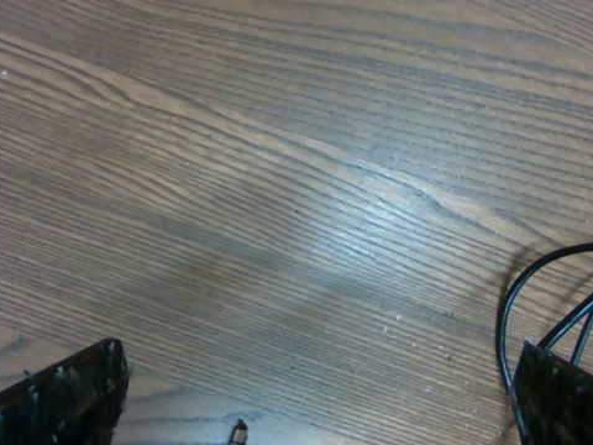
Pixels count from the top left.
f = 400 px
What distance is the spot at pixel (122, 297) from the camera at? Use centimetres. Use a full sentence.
The spot at pixel (122, 297) lies at roughly 24.2 centimetres from the camera.
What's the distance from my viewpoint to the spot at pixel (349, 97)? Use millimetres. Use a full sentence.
Relative to the camera, the spot at pixel (349, 97) sits at a depth of 246 millimetres.
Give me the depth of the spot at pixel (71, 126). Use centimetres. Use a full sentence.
Looking through the camera, the spot at pixel (71, 126) is about 24.5 centimetres away.
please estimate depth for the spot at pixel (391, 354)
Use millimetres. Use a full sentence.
Seen from the camera, the spot at pixel (391, 354) lies at a depth of 240 millimetres.
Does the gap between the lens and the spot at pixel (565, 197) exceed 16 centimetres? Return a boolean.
true
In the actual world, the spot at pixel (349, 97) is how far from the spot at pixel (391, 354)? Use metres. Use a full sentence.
The segment joining the spot at pixel (349, 97) and the spot at pixel (391, 354) has a length of 0.160 metres.
